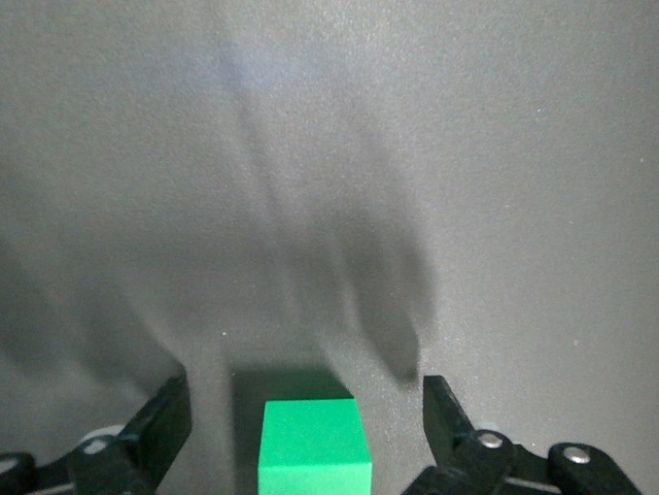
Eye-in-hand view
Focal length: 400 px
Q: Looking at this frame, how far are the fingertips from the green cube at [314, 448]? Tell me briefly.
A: About 4.2 centimetres straight-line.
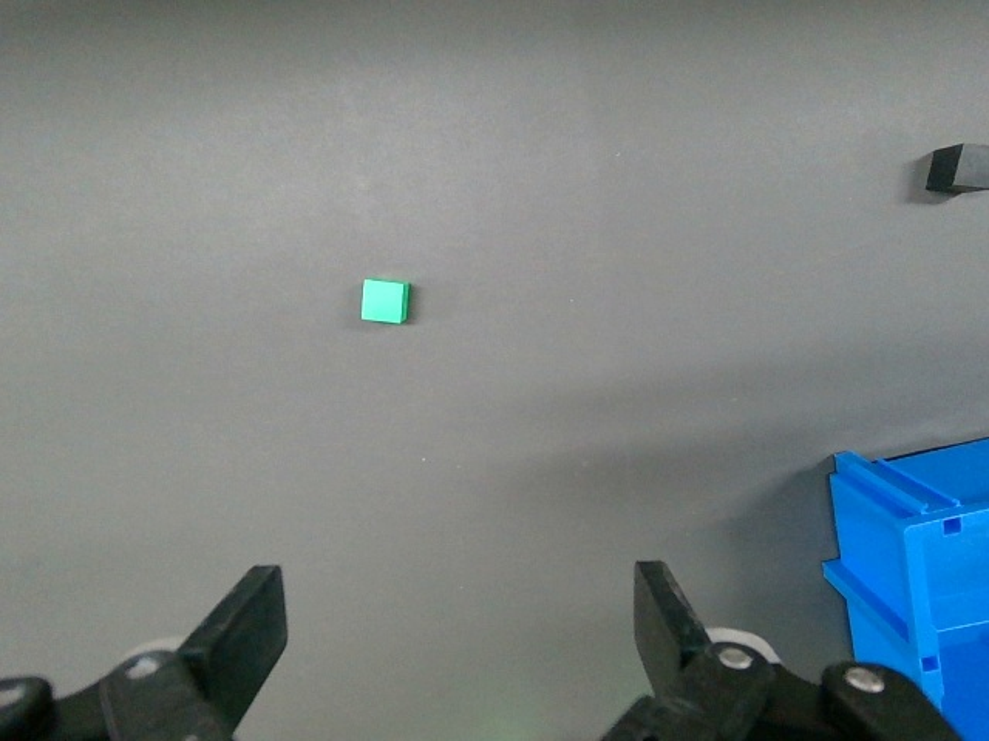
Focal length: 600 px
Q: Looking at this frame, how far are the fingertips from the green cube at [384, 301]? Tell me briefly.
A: About 40.3 centimetres straight-line.
